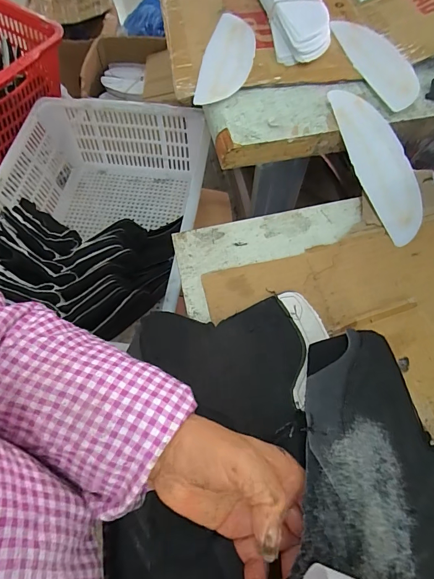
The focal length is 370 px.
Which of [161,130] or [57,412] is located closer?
[57,412]

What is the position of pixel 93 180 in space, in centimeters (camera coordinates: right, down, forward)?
(-31.6, -28.0, 93.2)

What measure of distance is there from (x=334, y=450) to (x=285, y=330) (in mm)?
136

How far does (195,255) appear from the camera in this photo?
0.459 metres

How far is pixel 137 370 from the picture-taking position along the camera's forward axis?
28.1 cm

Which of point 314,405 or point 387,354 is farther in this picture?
point 387,354

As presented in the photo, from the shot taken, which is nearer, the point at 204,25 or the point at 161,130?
the point at 204,25

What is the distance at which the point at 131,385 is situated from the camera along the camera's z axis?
27.0 cm

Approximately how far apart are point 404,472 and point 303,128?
394 millimetres

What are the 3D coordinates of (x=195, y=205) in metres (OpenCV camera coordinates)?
(-0.054, -0.216, 0.930)

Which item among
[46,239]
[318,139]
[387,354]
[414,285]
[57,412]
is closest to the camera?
[57,412]

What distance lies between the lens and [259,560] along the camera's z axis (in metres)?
0.262

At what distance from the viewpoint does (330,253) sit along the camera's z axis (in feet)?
1.482

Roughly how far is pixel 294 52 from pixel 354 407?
0.481 m

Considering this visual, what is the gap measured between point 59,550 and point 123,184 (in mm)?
824

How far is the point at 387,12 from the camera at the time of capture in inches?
21.64

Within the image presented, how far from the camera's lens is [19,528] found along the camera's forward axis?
0.212m

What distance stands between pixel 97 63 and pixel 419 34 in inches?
46.48

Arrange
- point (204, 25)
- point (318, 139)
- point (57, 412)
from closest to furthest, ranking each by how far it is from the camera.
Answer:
point (57, 412) < point (318, 139) < point (204, 25)

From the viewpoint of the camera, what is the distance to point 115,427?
25.4cm

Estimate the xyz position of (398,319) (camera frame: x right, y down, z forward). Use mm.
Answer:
(197, 32, 402)

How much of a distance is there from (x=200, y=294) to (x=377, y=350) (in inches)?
7.97

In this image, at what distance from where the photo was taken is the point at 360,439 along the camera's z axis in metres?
0.272
